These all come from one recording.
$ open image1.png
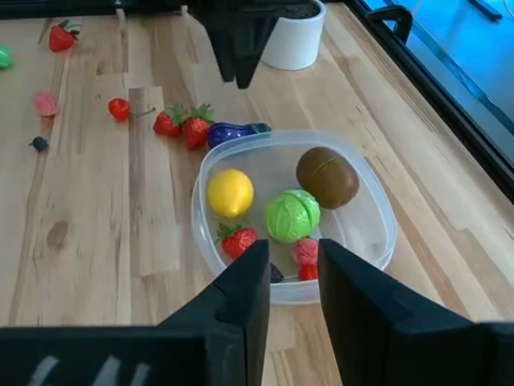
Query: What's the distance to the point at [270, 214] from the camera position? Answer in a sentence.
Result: The image puts the point at [270, 214] at a depth of 32.8 centimeters.
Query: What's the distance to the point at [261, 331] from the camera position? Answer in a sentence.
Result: Judging by eye, the point at [261, 331] is 8.2 centimeters from the camera.
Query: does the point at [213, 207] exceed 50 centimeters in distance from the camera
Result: no
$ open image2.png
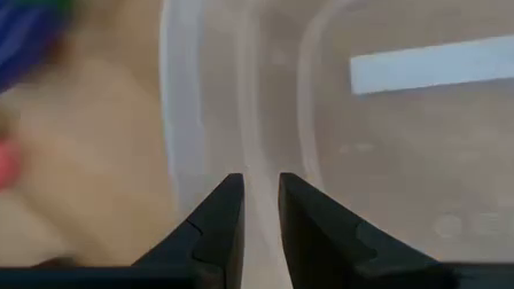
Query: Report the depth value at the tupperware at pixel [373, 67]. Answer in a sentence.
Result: In this image, the depth of the tupperware at pixel [373, 67] is roughly 12.7 centimeters.
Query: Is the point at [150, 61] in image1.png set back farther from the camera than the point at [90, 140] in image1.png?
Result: yes
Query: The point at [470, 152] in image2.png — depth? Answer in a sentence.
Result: Looking through the camera, the point at [470, 152] in image2.png is about 12.9 centimeters away.
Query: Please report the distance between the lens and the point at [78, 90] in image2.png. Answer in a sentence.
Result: The depth at the point at [78, 90] in image2.png is 14.8 centimeters.
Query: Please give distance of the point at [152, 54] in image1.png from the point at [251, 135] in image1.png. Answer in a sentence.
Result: The vector from the point at [152, 54] in image1.png to the point at [251, 135] in image1.png has a length of 24.9 centimeters.
